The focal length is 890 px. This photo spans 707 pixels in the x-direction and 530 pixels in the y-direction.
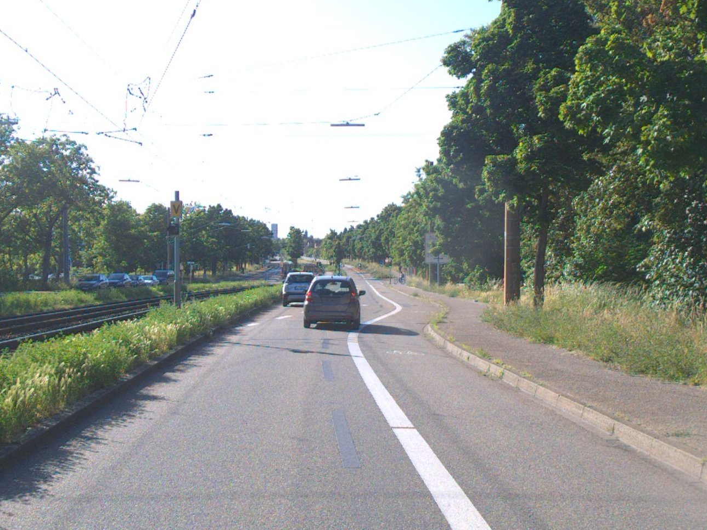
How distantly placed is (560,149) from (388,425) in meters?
15.1

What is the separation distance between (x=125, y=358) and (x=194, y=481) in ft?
18.1

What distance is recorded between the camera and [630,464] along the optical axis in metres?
7.64

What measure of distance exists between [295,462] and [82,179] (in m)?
73.5

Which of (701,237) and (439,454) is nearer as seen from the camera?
(439,454)

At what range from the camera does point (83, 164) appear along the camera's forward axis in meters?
73.7

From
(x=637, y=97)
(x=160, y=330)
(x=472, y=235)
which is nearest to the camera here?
(x=637, y=97)

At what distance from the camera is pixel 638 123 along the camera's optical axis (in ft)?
44.7

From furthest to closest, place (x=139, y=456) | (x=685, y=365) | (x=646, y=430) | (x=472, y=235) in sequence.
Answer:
1. (x=472, y=235)
2. (x=685, y=365)
3. (x=646, y=430)
4. (x=139, y=456)

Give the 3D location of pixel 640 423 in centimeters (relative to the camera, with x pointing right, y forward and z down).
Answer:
(288, 896, 151)

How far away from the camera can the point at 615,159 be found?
2622 cm

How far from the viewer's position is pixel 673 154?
13.5 meters

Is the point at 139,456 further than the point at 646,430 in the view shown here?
No

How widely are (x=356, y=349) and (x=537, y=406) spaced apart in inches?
337

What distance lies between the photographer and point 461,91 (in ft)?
81.6

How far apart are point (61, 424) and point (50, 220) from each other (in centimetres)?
7080

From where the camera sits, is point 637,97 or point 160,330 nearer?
point 637,97

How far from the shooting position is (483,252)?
56253mm

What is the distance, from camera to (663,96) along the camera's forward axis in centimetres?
1389

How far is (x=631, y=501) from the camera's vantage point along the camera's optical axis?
21.0ft

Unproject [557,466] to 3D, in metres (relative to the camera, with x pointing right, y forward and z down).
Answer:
(1.71, 7.46, 1.61)

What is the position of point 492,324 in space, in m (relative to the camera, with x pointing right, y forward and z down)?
(4.11, 26.55, 1.70)

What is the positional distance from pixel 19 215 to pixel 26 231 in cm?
152
